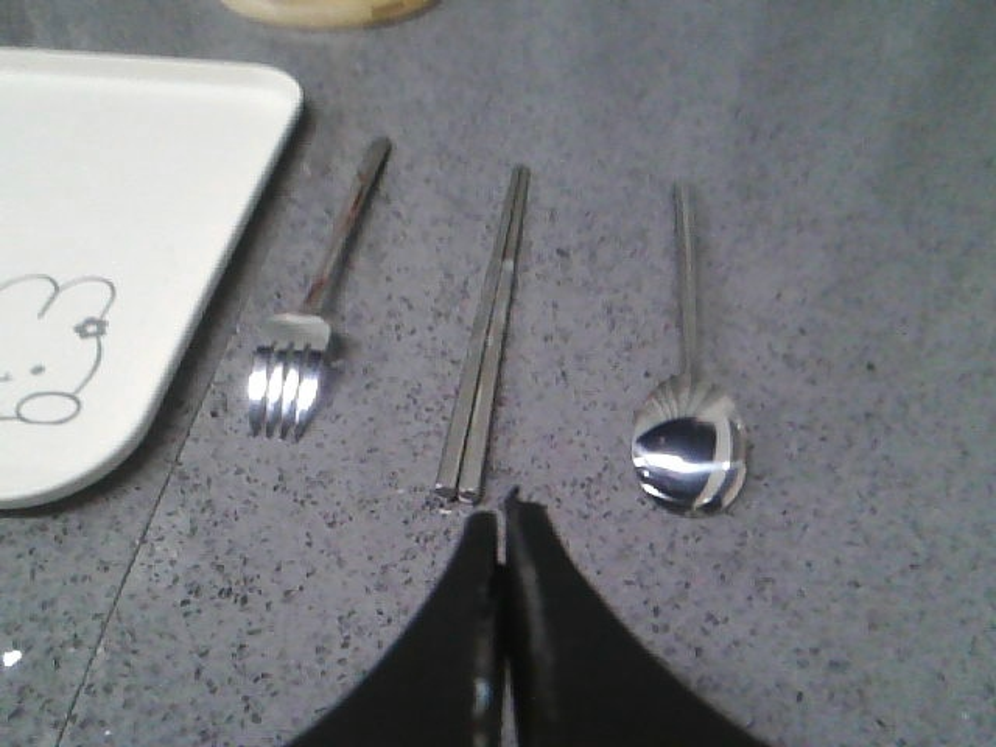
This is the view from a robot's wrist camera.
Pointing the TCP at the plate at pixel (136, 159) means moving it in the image up.
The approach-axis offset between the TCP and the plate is 264 mm.
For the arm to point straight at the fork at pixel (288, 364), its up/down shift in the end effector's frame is 27 mm down.
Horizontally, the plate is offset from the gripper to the left.
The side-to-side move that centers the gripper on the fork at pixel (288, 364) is 76 mm left.
